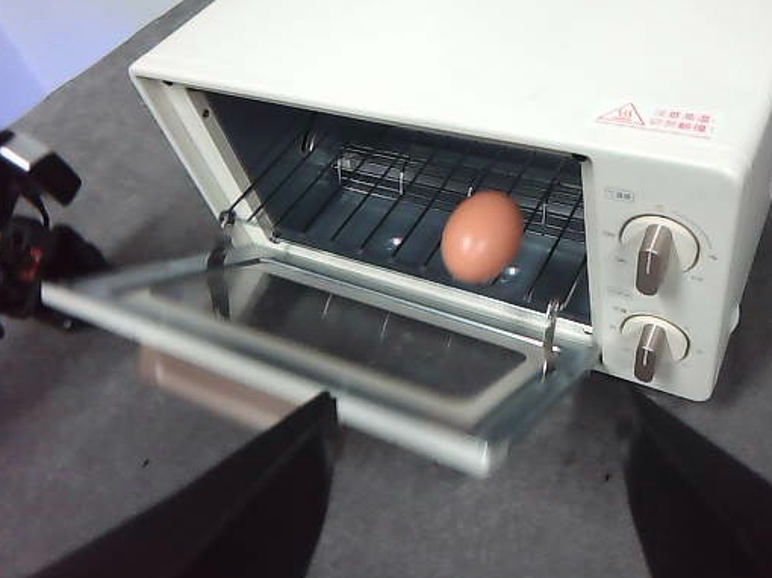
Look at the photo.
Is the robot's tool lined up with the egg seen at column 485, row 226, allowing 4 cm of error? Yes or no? no
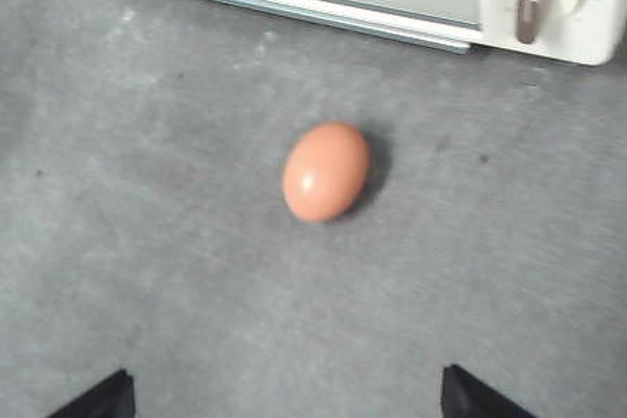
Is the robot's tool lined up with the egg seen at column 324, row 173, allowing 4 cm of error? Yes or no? yes
